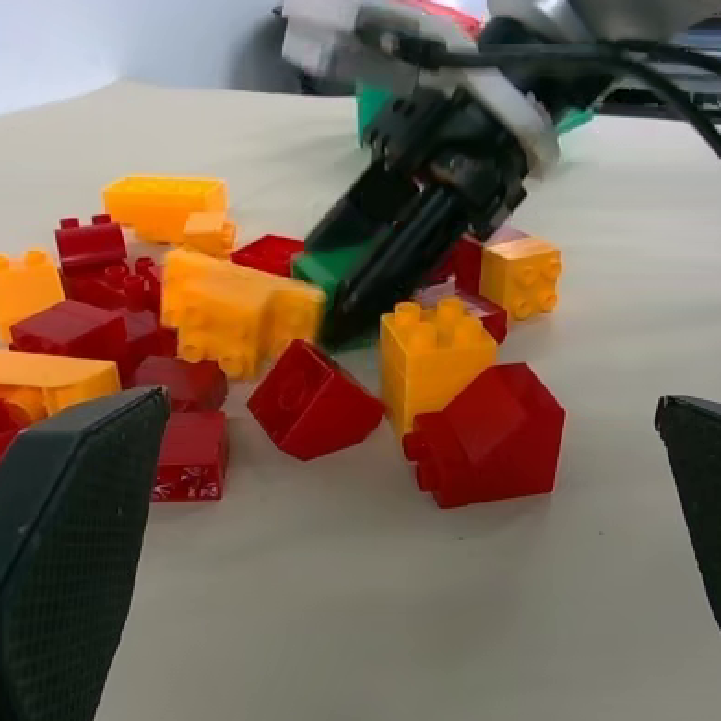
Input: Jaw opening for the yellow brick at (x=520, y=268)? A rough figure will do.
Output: About 36mm
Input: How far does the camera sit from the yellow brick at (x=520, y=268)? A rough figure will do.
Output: About 320mm
